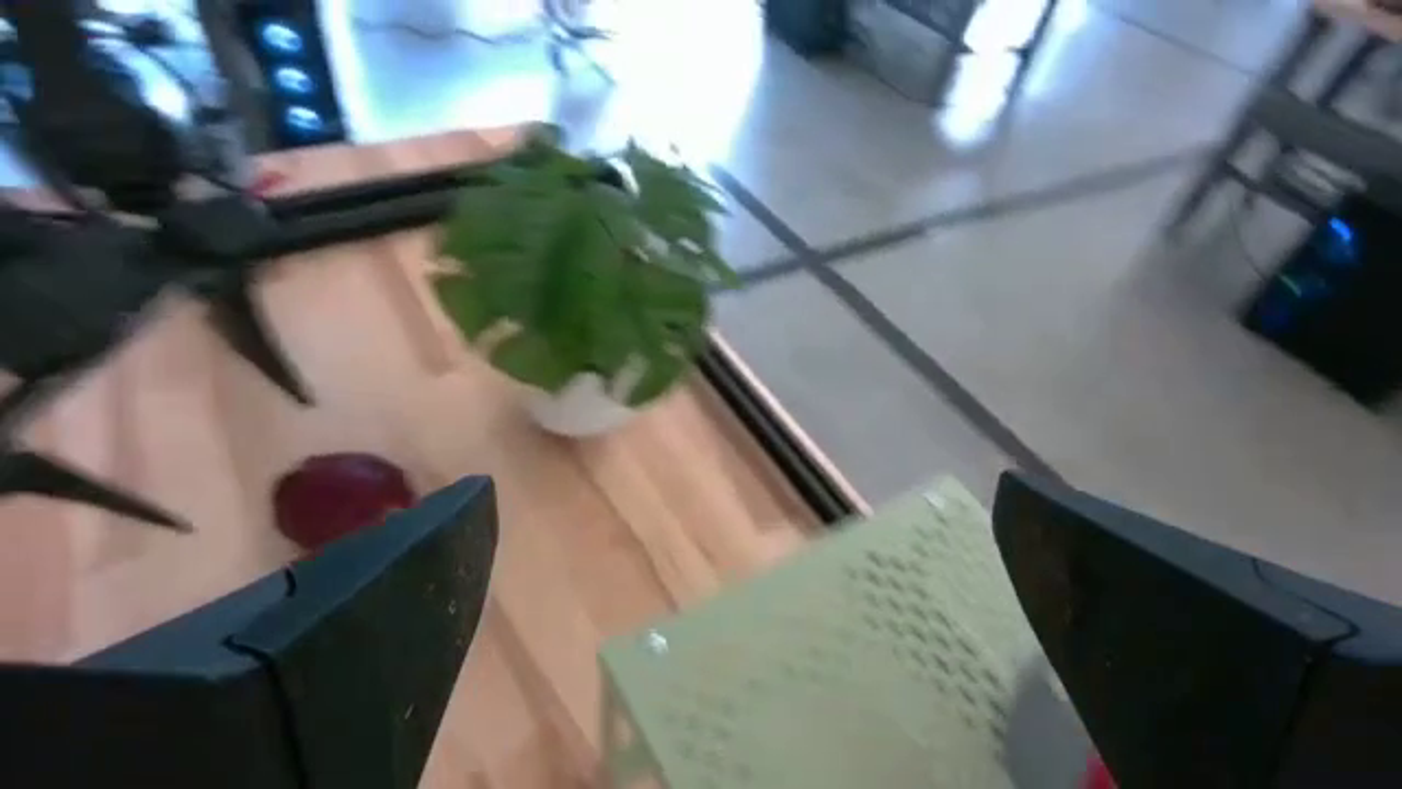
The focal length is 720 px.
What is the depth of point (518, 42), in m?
3.139
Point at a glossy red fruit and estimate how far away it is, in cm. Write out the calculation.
Location: (338, 494)
Opposite edges: (276, 519), (397, 467)
Size in pixels = sqrt((397 - 276)**2 + (519 - 467)**2) = 132 px
Real size ~ 7.7 cm
Distance = focal length * real size / size in pixels = 720 * 7.7 / 132 = 42.0 cm
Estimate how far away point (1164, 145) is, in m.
3.175
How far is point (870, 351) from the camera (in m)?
2.005
